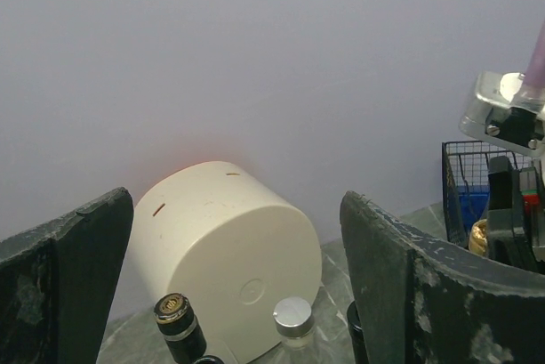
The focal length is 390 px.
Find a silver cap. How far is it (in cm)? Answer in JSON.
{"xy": [292, 314], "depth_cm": 31.9}
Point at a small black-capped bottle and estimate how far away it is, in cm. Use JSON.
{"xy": [181, 335], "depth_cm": 29.3}
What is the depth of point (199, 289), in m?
0.445
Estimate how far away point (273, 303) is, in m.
0.514
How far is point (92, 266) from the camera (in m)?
0.111
